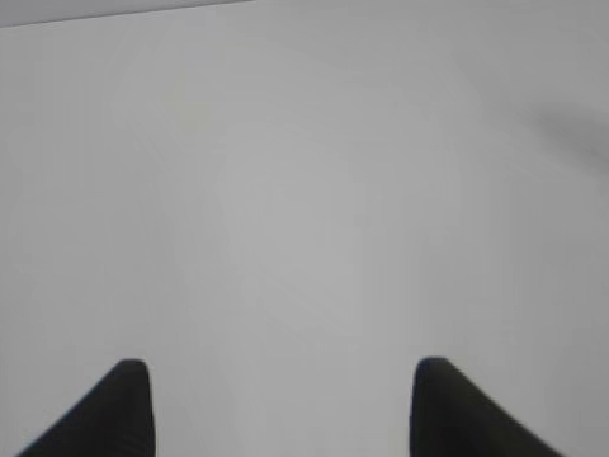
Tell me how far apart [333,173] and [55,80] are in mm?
289

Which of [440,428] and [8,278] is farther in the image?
[8,278]

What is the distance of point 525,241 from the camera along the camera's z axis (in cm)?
44.3

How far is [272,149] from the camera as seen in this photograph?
1.678 feet

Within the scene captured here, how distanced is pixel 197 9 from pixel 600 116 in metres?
0.406

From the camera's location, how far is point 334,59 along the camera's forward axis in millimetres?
597

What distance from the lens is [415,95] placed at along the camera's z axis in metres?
0.556

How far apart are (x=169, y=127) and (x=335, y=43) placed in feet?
0.630

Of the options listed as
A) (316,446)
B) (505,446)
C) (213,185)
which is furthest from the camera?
(213,185)

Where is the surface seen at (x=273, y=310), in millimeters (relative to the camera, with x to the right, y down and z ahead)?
(-20, 53, 406)

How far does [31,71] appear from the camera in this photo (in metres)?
0.589

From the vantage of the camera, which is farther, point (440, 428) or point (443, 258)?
point (443, 258)

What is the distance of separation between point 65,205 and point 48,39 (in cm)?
24.6

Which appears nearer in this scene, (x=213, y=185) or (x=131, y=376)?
(x=131, y=376)

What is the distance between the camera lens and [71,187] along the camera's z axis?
0.484 meters

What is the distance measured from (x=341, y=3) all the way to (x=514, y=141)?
0.852ft

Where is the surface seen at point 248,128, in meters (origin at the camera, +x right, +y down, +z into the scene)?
(-0.048, -0.085, 0.529)

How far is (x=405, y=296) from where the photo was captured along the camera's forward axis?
413 millimetres

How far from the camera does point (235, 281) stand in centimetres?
42.2

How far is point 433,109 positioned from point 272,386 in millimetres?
291

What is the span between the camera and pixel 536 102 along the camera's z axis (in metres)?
0.547

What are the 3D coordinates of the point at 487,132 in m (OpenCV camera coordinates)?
(0.149, -0.078, 0.521)

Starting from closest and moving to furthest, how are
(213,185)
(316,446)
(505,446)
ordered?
(505,446), (316,446), (213,185)
